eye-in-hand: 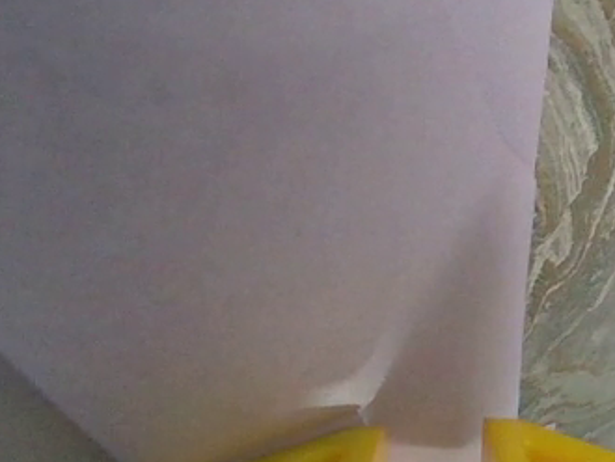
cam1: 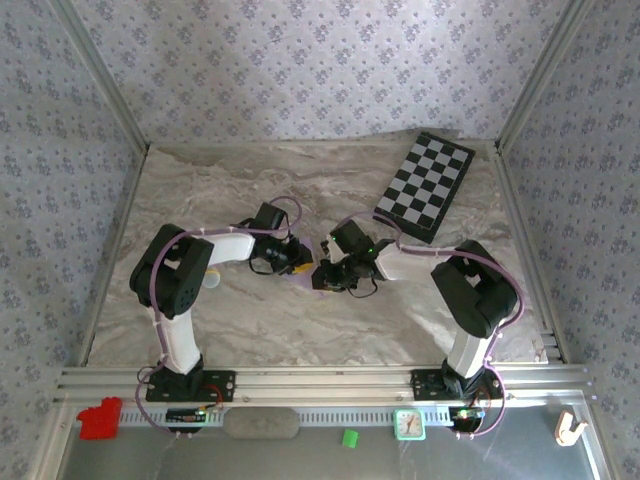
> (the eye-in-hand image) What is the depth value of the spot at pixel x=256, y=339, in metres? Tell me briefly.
0.074 m from the camera.
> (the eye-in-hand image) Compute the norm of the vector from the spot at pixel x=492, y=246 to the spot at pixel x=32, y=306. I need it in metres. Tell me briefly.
That's roughly 0.054 m.
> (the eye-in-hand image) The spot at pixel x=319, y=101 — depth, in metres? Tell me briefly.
0.065 m.
